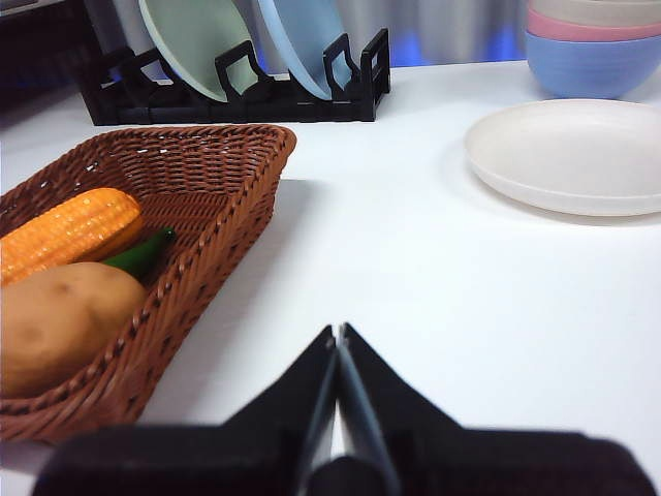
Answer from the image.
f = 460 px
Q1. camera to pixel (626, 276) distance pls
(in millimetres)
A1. 289 millimetres

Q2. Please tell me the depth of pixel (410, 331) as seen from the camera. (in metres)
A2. 0.274 metres

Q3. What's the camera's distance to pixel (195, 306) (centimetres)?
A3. 28.4 centimetres

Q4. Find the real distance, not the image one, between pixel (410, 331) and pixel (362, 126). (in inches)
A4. 13.2 inches

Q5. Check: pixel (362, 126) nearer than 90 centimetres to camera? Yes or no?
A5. Yes

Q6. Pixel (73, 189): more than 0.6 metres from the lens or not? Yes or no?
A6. No

